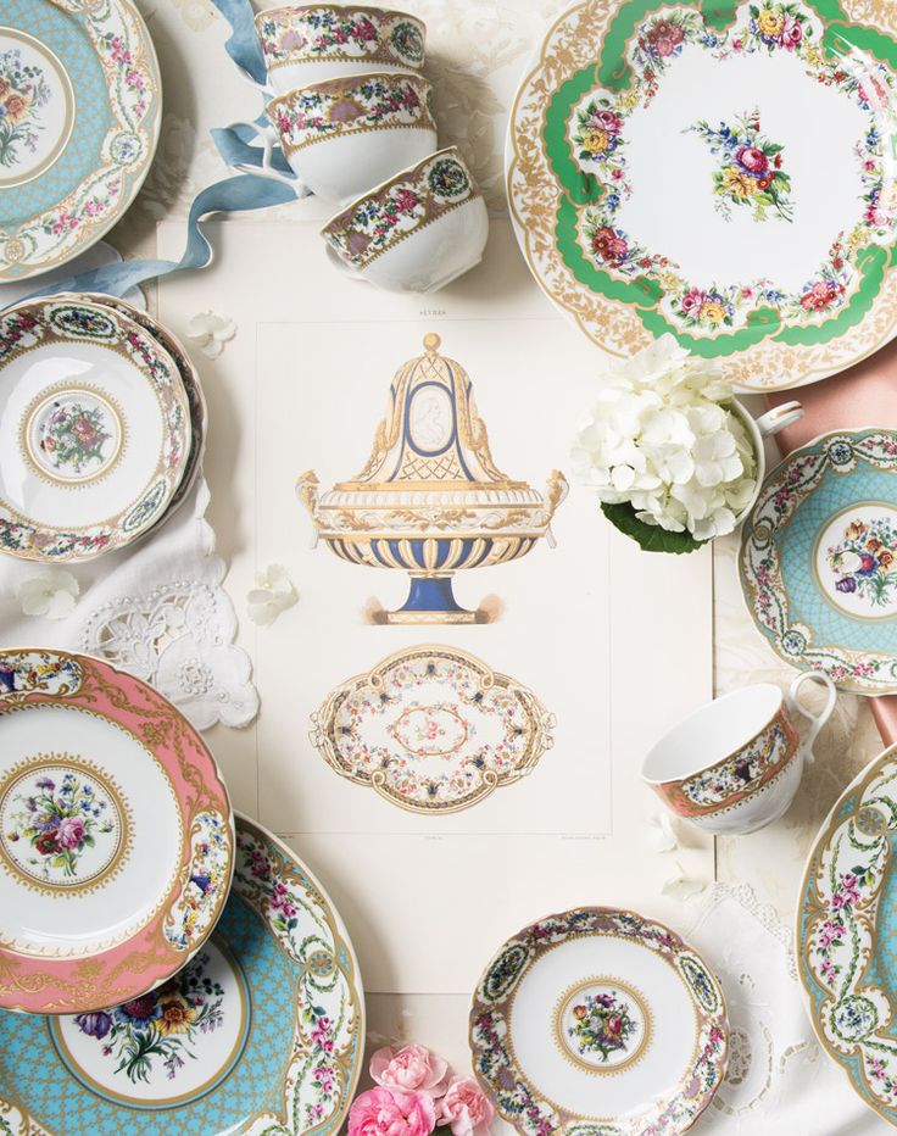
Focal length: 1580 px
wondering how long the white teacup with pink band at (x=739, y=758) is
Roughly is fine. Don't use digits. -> ten centimetres
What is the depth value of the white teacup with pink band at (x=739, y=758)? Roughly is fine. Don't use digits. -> eighty centimetres
